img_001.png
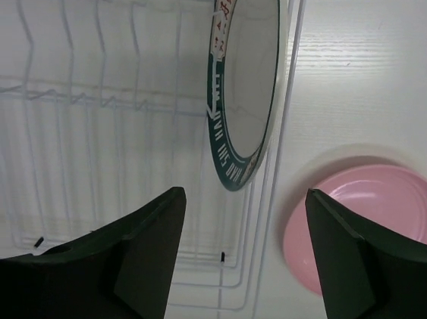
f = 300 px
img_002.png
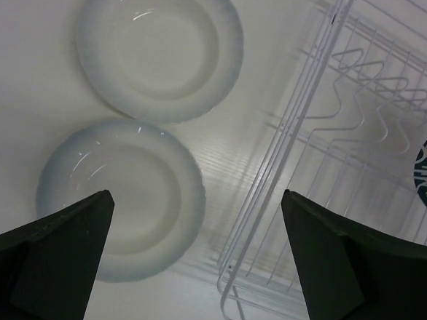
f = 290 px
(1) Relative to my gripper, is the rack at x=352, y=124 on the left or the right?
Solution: Right
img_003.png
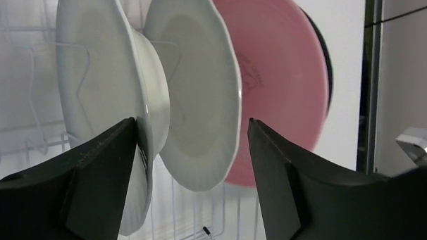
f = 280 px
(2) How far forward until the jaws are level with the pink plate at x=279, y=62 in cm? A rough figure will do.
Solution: About 8 centimetres
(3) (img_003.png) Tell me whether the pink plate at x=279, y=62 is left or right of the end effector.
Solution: Right
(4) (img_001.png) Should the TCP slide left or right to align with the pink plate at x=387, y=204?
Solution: Right
